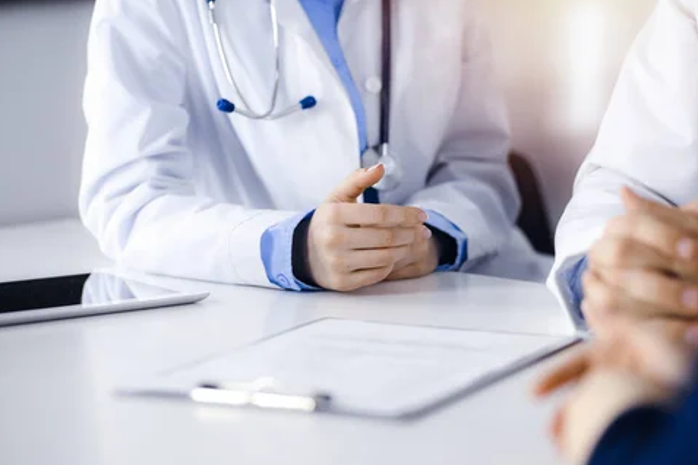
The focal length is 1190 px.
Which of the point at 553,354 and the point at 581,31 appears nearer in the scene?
the point at 553,354

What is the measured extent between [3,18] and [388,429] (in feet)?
4.77

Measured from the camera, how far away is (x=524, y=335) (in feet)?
3.33

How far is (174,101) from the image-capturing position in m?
1.56

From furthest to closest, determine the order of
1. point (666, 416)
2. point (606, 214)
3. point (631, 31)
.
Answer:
point (631, 31) → point (606, 214) → point (666, 416)

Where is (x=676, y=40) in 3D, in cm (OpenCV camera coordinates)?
(37, -22, 134)

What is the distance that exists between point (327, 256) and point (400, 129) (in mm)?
432

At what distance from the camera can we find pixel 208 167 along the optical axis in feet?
5.45

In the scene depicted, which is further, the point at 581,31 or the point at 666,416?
the point at 581,31

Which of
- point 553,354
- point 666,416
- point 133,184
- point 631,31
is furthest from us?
point 631,31

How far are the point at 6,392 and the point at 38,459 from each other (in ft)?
0.57

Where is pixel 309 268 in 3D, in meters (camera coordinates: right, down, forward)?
(-0.04, 0.04, 1.29)

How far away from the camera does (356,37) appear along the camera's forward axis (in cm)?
161

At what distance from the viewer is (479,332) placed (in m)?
1.02

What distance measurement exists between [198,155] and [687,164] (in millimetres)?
683

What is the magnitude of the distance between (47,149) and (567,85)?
3.04 feet

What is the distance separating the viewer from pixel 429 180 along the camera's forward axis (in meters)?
1.72

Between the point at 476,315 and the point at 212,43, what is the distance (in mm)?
607

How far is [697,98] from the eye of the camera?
51.6 inches

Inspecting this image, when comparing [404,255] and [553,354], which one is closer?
[553,354]

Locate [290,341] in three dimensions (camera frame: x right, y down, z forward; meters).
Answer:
(-0.05, 0.09, 1.00)

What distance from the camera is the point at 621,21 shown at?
6.64ft

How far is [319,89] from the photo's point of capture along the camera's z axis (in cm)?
155
